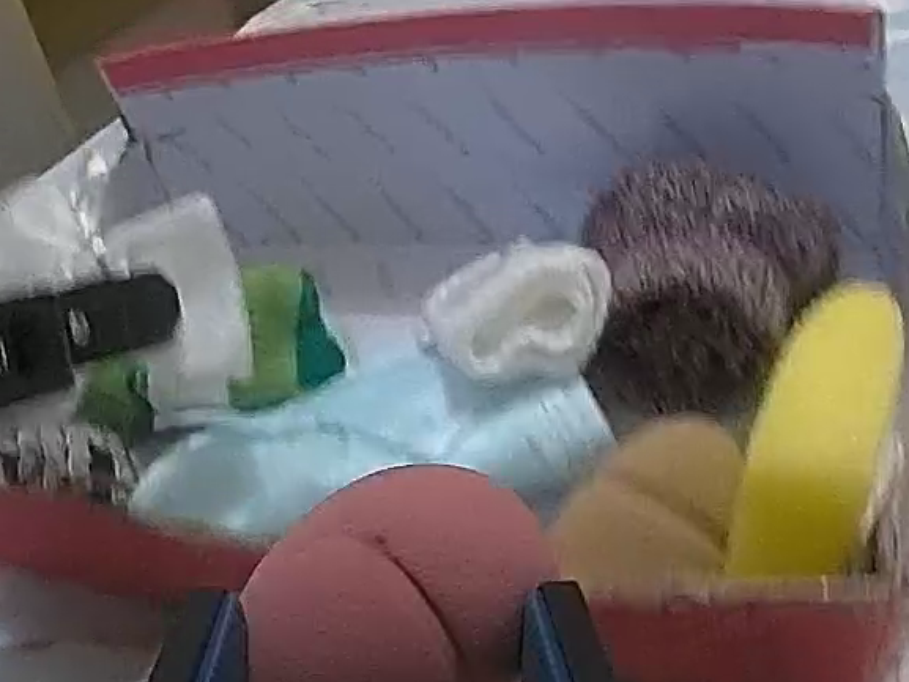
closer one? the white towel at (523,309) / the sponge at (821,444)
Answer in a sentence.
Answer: Comparing how far the white towel at (523,309) and the sponge at (821,444) are from the camera, the nearer is the sponge.
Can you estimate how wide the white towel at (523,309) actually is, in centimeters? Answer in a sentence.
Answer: Edge to edge, the white towel at (523,309) spans 3.5 cm.
